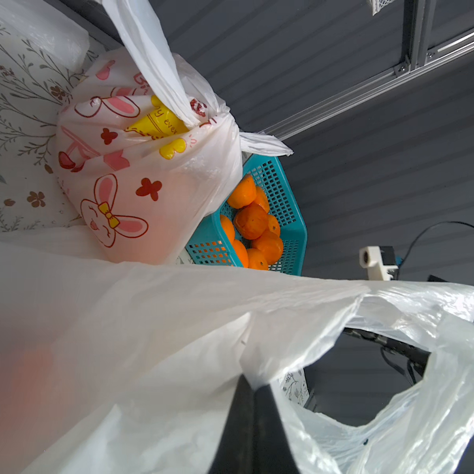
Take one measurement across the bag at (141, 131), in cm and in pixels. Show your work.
Physical size ≈ 19.4 cm
Edges: (70, 200), (200, 75)
Size in the image = √((200 − 70)² + (200 − 75)²) = 180 px
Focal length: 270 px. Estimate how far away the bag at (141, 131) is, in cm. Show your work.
Depth = focal length × physical size / size in the image = 270 × 19.4 / 180 = 29.1 cm
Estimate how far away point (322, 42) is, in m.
0.54
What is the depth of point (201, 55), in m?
0.50
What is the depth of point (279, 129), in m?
0.81
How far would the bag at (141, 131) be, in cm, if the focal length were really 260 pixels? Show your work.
Depth = focal length × physical size / size in the image = 260 × 19.4 / 180 = 28.0 cm
